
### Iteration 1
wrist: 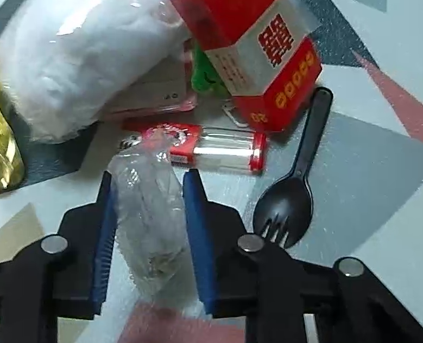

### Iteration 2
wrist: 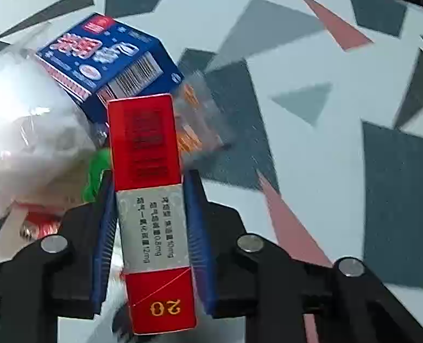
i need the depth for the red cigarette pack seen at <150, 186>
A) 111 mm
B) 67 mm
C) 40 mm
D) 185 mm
A
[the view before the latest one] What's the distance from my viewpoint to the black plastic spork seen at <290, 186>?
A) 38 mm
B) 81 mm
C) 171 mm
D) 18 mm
C
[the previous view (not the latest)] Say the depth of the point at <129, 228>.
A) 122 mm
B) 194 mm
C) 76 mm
A
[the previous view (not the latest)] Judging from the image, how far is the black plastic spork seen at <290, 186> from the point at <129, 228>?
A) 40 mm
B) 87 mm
B
